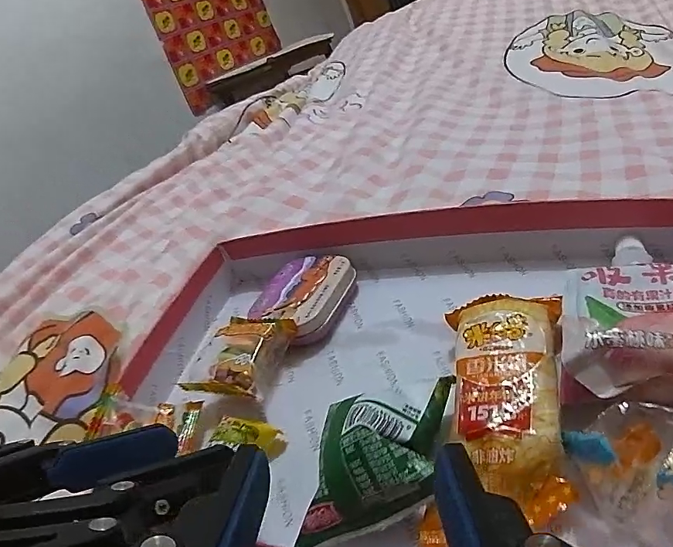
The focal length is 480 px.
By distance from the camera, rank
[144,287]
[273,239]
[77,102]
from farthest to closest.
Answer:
1. [77,102]
2. [144,287]
3. [273,239]

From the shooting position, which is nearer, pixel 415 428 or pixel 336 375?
pixel 415 428

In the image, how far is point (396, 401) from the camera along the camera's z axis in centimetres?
19.3

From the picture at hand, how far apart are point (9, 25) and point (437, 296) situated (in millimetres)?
1887

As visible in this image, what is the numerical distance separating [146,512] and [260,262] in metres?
0.200

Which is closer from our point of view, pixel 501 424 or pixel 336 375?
pixel 501 424

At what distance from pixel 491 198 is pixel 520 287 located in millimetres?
106

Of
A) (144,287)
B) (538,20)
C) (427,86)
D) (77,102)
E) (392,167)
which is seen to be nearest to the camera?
(144,287)

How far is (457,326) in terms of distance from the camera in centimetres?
19.0

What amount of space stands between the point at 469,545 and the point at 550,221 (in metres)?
0.182

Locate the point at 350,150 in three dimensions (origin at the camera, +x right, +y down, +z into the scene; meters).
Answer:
(0.013, -0.120, 0.454)

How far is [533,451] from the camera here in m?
0.135

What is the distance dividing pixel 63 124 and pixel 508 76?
161.8cm

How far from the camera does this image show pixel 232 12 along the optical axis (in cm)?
226.4

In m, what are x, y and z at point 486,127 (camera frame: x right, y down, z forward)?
(0.144, -0.146, 0.435)

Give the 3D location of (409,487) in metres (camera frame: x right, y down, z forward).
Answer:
(0.023, 0.066, 0.136)

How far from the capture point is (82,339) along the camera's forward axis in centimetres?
31.4

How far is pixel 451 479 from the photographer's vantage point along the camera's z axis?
0.096 m

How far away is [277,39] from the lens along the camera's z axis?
2.571 metres

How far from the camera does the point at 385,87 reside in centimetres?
61.3

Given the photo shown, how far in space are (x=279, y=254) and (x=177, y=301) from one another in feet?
0.226

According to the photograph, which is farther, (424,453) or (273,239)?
(273,239)

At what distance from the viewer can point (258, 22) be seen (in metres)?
2.440
